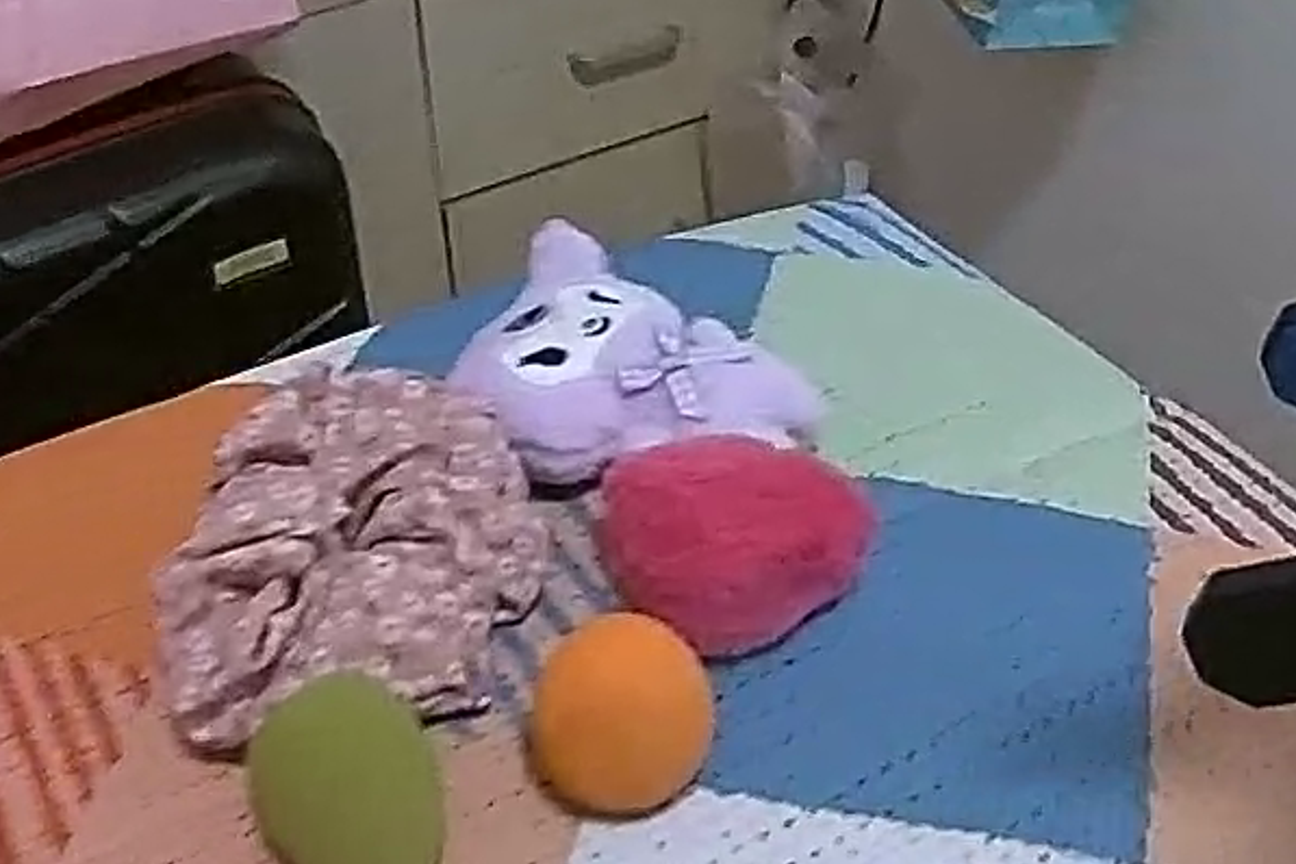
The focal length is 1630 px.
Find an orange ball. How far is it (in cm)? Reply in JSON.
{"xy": [621, 710], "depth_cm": 34.7}
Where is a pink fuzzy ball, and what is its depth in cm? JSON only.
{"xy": [745, 545], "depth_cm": 38.1}
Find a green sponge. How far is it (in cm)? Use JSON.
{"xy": [344, 793], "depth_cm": 32.6}
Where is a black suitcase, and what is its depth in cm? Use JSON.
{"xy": [68, 281], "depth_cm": 85.5}
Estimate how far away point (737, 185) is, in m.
1.387
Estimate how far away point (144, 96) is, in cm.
92.5
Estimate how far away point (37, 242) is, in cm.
84.2
